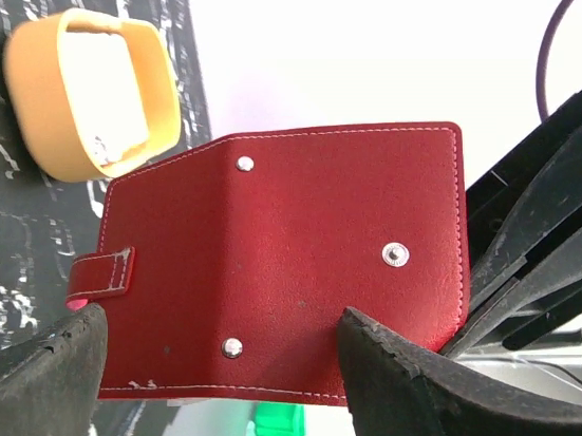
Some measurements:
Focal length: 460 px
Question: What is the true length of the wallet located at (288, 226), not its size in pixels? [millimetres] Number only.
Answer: 151

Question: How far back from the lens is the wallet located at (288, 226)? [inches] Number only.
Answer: 6

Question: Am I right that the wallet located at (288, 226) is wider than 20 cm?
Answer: Nope

